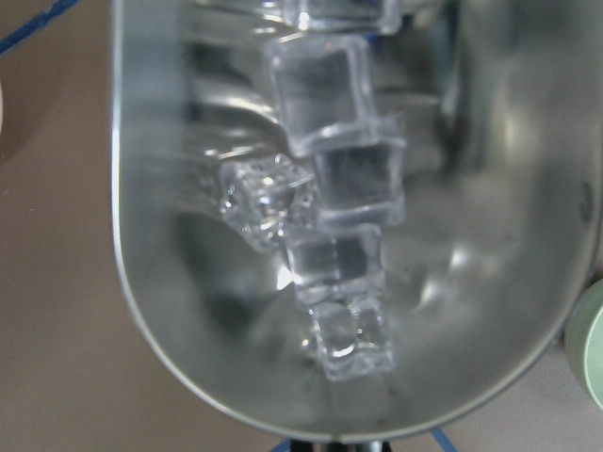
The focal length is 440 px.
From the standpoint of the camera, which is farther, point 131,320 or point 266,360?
point 131,320

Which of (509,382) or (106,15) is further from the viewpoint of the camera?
(106,15)

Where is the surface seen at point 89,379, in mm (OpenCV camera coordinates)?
(-177, 129, 362)

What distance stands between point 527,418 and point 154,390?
0.345 meters

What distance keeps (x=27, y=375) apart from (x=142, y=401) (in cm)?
9.5

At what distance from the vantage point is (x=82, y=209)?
0.343m

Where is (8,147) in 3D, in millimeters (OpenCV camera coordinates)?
(-224, -59, 331)

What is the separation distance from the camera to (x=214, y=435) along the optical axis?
381 millimetres

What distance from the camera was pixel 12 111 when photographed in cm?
32.8

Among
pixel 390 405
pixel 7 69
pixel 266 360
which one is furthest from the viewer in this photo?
pixel 7 69

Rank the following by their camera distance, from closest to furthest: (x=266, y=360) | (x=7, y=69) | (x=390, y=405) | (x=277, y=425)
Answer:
(x=277, y=425) < (x=390, y=405) < (x=266, y=360) < (x=7, y=69)

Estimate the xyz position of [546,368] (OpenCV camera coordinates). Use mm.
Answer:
(229, 135, 408)

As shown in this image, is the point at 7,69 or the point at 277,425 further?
the point at 7,69

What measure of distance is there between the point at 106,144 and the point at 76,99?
0.041m

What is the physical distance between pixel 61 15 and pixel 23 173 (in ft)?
0.403

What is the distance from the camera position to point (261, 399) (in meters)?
0.180

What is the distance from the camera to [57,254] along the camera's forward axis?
0.346m

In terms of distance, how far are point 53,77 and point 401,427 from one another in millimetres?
336

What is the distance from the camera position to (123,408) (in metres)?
0.368

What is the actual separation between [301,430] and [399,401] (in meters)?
0.052

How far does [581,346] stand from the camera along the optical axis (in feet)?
1.207

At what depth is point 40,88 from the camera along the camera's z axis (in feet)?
1.077

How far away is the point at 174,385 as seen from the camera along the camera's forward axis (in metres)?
0.371
